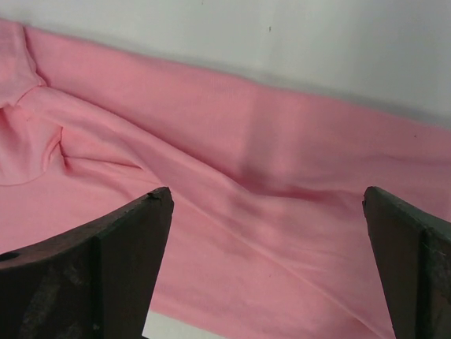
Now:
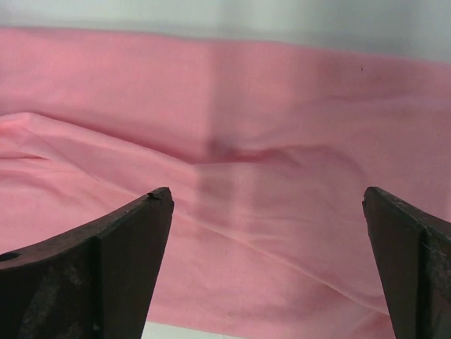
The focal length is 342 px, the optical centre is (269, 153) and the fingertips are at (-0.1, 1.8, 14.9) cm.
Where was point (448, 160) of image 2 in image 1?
out of view
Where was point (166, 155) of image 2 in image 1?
[232, 180]
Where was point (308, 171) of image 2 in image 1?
[355, 216]
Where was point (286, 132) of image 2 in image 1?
[340, 178]
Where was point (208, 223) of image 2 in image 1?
[258, 246]
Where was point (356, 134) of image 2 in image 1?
[402, 191]
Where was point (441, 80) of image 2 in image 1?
out of view
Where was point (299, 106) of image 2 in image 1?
[353, 157]
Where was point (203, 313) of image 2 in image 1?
[241, 325]
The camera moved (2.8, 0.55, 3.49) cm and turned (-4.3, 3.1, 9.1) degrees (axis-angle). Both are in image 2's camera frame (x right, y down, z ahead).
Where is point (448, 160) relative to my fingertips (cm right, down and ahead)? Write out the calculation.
In image 1: out of view, so can't triangulate
Estimated depth ≈ 19.6 cm
Right of the camera = (x - centre x) · depth / focal length = (448 - 269) · 19.6 / 342 = 10.3 cm
Down from the camera = (y - centre y) · depth / focal length = (160 - 153) · 19.6 / 342 = 0.4 cm
Offset = (right, down, depth) - fingertips = (10.3, 0.4, 19.6) - (-0.1, 1.8, 14.9) = (10.4, -1.4, 4.7) cm
Between the fingers? no
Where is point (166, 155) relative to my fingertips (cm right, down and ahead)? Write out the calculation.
In image 1: (232, 180)
Lens distortion: small
Without the rotation = (232, 180) rotated by (4.3, -3.1, -9.1) degrees = (216, 161)
Disparity in x = 216 - 166 = 50 px
Pixels from centre = 216 - 269 = -53 px
Depth = (focal length · move right - pixels from centre · move ahead) / disparity = (342 · 2.8 - (-53) · 3.49) / 50 = (957.6 - (-184.97)) / 50 = 1142.57 / 50 = 22.9 cm
Right of the camera = (x - centre x) · depth / focal length = (166 - 269) · 22.9 / 342 = -6.9 cm
Down from the camera = (y - centre y) · depth / focal length = (155 - 153) · 22.9 / 342 = 0.1 cm
Offset = (right, down, depth) - fingertips = (-6.9, 0.1, 22.9) - (-0.1, 1.8, 14.9) = (-6.8, -1.7, 8.0) cm
Between the fingers? no
